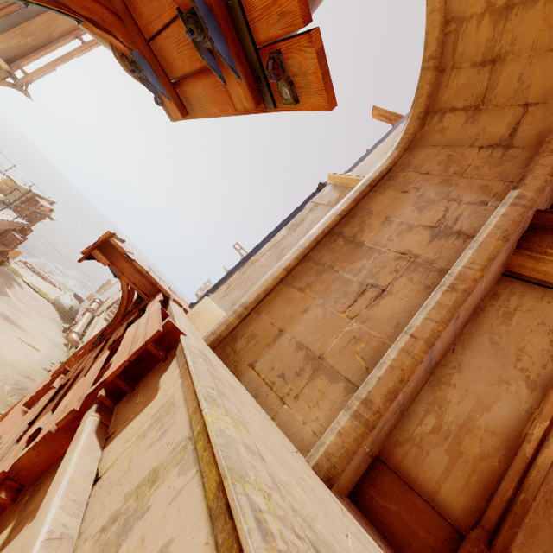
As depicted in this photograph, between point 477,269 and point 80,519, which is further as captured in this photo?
point 477,269

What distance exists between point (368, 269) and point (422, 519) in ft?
9.70

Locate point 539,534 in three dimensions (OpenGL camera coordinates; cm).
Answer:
(218, -214, -229)

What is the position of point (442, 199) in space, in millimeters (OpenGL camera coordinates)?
(2749, 1278, -4570)

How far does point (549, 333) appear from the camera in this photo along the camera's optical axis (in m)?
3.47

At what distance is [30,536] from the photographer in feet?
4.35

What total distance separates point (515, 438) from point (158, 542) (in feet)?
12.0

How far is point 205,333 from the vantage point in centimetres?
498

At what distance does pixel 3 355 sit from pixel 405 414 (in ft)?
41.9

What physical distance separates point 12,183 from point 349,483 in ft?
66.0

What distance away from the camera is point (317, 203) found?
20.8ft

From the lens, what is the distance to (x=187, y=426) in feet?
4.97

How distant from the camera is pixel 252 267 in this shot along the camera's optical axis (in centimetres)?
577

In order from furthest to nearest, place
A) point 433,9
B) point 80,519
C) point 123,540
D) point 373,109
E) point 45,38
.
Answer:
point 45,38 → point 373,109 → point 433,9 → point 80,519 → point 123,540

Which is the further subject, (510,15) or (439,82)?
(439,82)

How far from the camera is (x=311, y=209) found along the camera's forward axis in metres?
6.29

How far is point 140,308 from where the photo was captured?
5.25 metres

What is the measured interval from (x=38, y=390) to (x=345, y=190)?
7246 millimetres

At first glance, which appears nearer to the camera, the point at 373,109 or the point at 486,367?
the point at 486,367

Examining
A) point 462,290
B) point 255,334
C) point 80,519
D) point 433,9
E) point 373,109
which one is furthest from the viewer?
point 373,109

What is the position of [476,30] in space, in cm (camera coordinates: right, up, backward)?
(346, 425, -478)

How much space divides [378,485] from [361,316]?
6.31 ft

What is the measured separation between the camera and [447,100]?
17.7 feet
